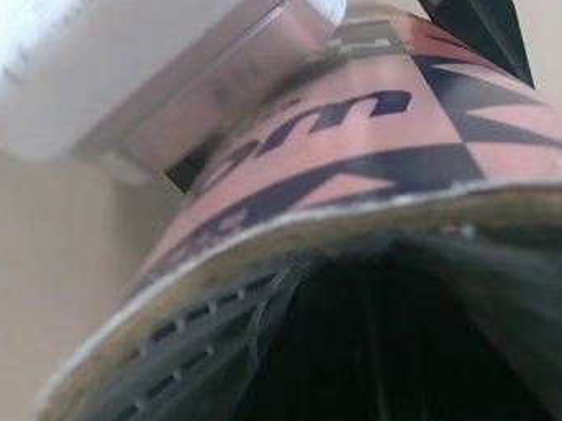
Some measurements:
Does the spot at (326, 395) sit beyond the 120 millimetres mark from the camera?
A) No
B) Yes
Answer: A)
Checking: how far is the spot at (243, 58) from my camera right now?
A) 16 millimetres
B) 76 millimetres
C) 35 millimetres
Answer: B)
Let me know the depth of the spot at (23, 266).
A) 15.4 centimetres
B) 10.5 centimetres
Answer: A)
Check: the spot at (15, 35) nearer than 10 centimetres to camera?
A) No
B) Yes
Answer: B)
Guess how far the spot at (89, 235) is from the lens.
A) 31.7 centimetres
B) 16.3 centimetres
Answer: B)
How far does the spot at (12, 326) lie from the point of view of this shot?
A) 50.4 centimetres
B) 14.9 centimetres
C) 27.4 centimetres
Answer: B)
